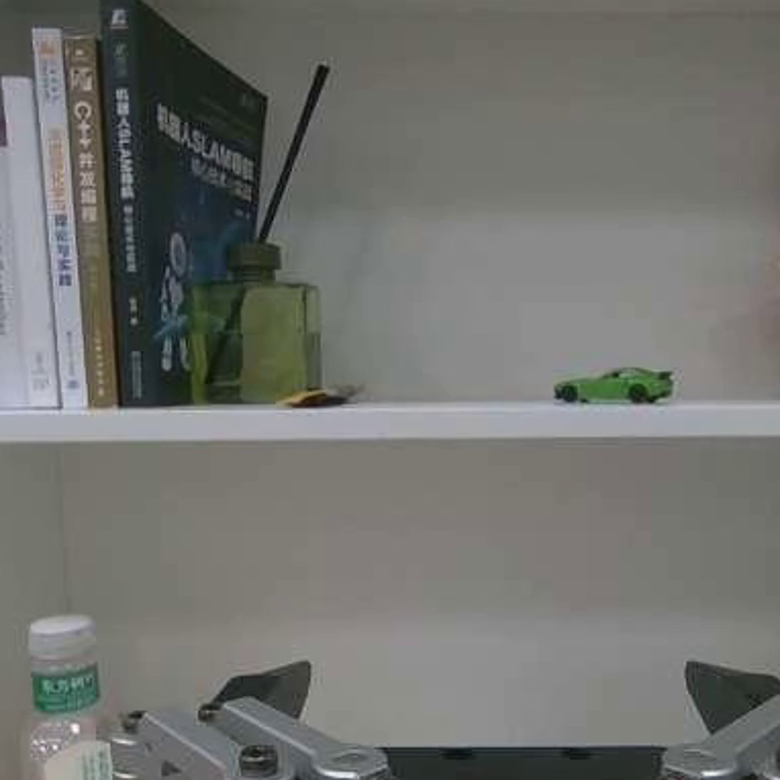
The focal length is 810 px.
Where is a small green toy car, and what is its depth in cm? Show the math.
Pixel: (613, 386)
Opposite edges: (554, 385), (674, 385)
Apparent size = 674 - 554 = 120 px
Physical size ≈ 8.3 cm
Distance = focal length × physical size / apparent size = 810 × 8.3 / 120 = 56.0 cm
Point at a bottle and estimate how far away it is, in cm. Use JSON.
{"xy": [74, 772], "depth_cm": 52.2}
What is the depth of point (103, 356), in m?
0.528
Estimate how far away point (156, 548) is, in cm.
73.6
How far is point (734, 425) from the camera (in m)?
0.483
